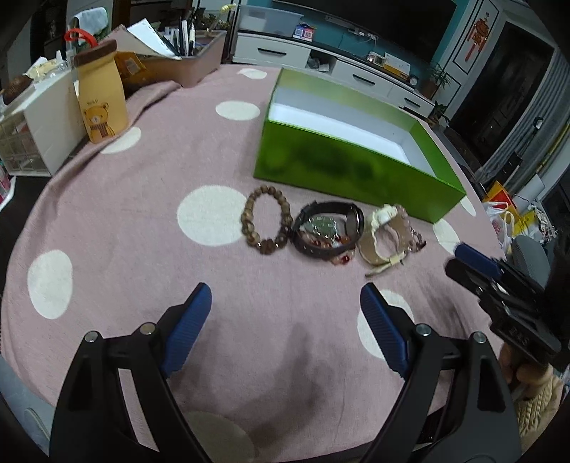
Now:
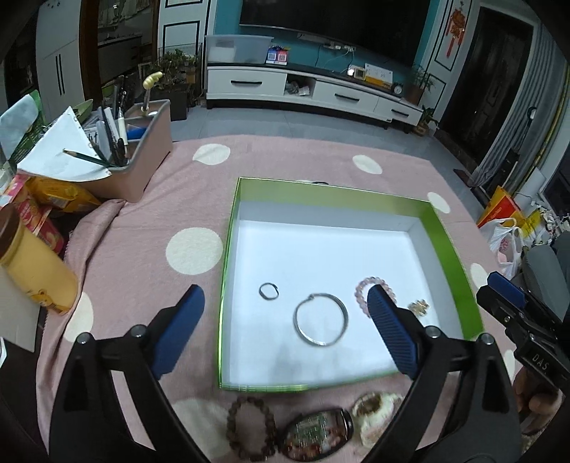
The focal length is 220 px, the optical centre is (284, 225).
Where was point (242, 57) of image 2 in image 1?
[271, 28]
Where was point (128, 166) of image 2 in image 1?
[195, 57]
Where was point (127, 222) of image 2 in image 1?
[182, 94]
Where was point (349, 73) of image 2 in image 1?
[369, 59]
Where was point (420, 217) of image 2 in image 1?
[410, 131]
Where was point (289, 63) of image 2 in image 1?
[314, 41]
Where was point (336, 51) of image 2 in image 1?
[359, 36]
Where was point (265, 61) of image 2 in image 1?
[292, 35]
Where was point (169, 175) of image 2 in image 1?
[218, 78]
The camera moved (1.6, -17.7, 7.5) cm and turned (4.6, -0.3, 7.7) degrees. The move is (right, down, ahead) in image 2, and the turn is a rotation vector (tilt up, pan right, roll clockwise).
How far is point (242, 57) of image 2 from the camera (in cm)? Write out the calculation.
Match in image 1: (271, 28)
Lens distortion: too large to triangulate
Depth ≈ 123.5 cm
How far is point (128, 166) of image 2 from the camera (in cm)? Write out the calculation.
Match in image 1: (195, 57)
Lens distortion: too large to triangulate
Depth ≈ 23.3 cm
